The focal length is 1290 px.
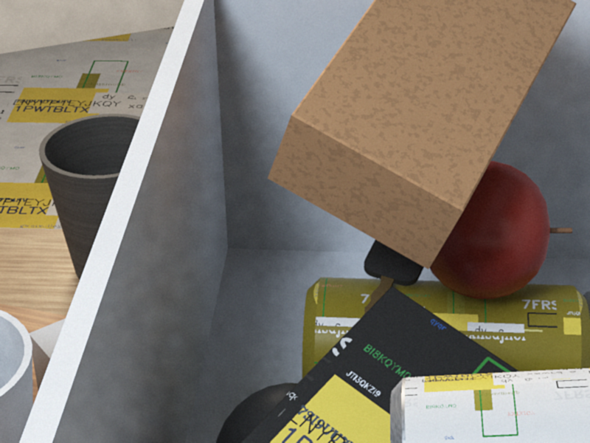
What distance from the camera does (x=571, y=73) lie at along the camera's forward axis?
662 millimetres

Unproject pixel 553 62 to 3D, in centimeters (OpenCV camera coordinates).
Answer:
(13.3, -8.1, 66.0)

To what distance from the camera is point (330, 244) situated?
2.406ft

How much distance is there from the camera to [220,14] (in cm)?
66.0

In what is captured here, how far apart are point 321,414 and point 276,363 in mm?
177

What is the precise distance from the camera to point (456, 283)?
0.568m

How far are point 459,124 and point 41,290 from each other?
0.980 ft

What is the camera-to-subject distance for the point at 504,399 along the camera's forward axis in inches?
15.81

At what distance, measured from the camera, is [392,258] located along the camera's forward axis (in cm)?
60.5

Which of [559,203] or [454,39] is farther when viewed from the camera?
[559,203]

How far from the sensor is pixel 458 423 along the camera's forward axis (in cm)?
39.7

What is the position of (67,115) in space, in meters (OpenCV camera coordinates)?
(-0.482, -0.224, 2.724)

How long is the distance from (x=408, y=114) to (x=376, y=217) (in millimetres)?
43

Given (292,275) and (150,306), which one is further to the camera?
(292,275)

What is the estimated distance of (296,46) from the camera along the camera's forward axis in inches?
26.24

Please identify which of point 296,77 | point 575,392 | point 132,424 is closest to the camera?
point 575,392

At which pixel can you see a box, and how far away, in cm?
(415, 114), 51.4 cm

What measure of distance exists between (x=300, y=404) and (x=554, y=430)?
119 millimetres
